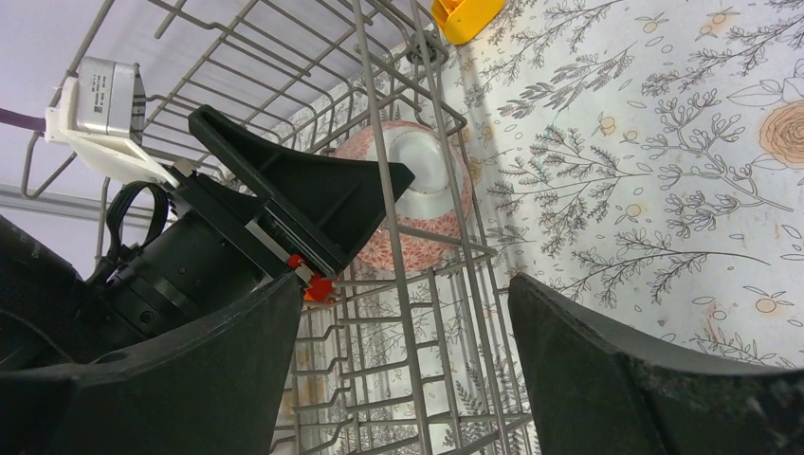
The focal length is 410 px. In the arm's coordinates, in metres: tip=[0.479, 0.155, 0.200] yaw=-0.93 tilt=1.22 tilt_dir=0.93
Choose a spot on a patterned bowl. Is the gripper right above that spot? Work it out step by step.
Patterned bowl: at (426, 208)
Going straight down, the gripper lands at: (571, 306)
Gap right in the image ≈ -0.053 m
Gap up in the image ≈ 0.059 m
Image right, in the arm's axes = (cos(yaw), sin(yaw)) = (cos(-0.93), sin(-0.93)) = (0.598, -0.802)
Image up, in the arm's axes = (-sin(yaw), cos(yaw)) = (0.802, 0.598)
Move = gap right · image right + gap up · image up = -0.053 · (0.598, -0.802) + 0.059 · (0.802, 0.598) = (0.016, 0.078) m
Goal = tip + move = (0.479, 0.155) + (0.016, 0.078) = (0.495, 0.233) m
Distance to move = √(0.016² + 0.078²) = 0.080 m
Lined up (within 0.02 m)? 0.080 ≥ 0.02, so no
